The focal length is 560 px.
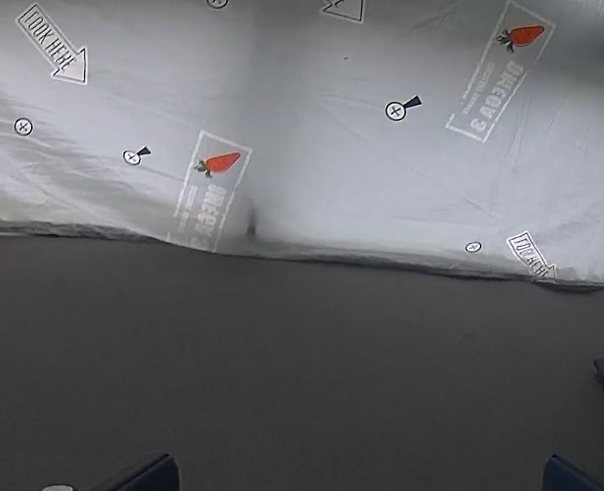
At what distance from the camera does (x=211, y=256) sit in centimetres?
87.1

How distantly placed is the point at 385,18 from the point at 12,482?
722 mm

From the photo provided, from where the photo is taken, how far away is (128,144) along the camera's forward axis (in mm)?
809

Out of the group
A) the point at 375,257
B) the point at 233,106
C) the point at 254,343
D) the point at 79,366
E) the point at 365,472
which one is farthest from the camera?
the point at 375,257

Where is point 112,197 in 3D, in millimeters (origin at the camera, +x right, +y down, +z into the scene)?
(-303, -82, 852)

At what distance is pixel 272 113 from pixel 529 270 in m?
0.556

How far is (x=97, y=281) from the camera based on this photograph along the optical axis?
766 millimetres

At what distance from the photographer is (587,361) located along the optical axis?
2.496ft

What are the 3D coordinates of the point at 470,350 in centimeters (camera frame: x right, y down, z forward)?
(23.6, 14.6, 74.7)

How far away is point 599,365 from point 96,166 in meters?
0.824

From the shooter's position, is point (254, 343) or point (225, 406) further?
point (254, 343)

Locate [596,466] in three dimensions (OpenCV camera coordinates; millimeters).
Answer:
(351, 257, 557)

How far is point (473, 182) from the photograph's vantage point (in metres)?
0.863

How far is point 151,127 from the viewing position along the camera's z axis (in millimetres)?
794

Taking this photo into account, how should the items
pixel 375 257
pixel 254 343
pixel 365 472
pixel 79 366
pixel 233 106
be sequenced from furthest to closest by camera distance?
pixel 375 257, pixel 233 106, pixel 254 343, pixel 79 366, pixel 365 472

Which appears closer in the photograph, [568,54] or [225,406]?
[225,406]

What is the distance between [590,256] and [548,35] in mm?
452

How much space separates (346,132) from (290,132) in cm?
8.1

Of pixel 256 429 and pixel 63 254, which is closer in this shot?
pixel 256 429

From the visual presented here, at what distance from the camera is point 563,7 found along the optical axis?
28.09 inches

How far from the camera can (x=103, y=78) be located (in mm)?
755

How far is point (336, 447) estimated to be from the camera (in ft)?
1.798

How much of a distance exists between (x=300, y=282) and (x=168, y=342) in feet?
0.803
